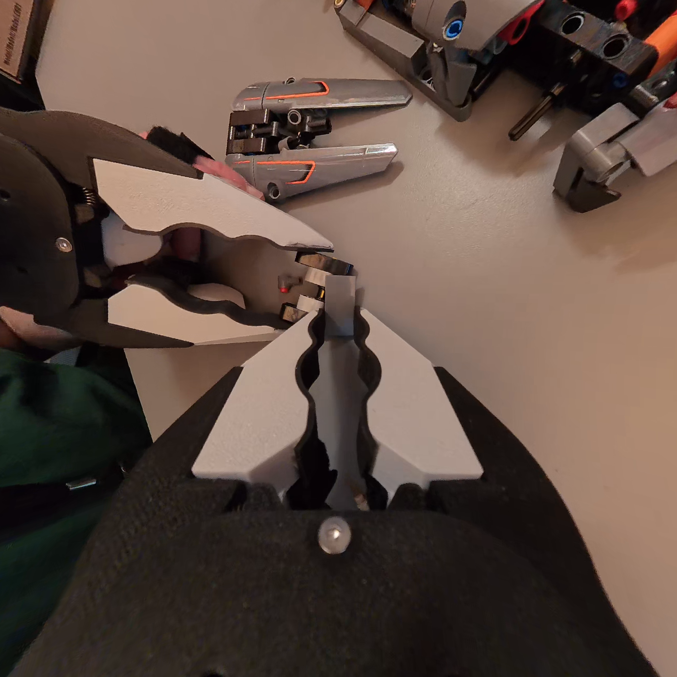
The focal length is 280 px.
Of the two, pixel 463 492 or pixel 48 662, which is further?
pixel 463 492

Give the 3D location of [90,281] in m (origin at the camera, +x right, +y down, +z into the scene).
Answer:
(-0.117, -0.027, 0.133)

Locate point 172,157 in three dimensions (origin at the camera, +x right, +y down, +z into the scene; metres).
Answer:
(-0.067, -0.073, 0.115)

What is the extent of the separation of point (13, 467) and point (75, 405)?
0.062 meters

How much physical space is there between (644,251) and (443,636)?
0.135 metres

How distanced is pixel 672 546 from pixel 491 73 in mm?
191

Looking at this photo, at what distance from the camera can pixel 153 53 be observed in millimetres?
256

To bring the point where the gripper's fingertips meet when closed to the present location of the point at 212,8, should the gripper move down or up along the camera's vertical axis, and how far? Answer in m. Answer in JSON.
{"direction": "up", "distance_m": 0.238}

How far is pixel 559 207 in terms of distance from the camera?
4.50 inches

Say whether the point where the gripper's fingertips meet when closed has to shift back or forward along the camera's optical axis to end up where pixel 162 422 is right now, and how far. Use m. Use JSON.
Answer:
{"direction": "forward", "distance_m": 0.092}

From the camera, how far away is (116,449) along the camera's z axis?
25.9 cm

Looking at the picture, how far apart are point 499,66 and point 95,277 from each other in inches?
7.89

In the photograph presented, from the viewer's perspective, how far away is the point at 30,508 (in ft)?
0.667

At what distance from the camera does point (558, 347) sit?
114mm

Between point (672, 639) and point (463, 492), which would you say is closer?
point (463, 492)

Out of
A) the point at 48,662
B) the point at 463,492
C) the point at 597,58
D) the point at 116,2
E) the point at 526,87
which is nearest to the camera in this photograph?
the point at 48,662

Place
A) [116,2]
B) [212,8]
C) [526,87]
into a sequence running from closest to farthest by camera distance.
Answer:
[526,87] → [212,8] → [116,2]

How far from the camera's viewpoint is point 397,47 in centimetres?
13.1

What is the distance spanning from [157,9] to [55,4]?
26.3 cm

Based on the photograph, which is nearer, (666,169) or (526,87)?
(666,169)

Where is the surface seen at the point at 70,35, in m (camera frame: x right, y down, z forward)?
(-0.323, -0.365, 0.342)

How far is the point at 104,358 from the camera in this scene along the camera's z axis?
1.145ft

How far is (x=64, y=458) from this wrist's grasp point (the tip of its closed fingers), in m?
0.262

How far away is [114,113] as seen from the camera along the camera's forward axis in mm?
290

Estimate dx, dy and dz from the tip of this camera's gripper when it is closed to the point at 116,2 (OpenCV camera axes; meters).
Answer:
(-0.226, -0.327, 0.137)

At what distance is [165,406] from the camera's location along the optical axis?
243 millimetres

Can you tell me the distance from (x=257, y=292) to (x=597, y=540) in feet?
0.674
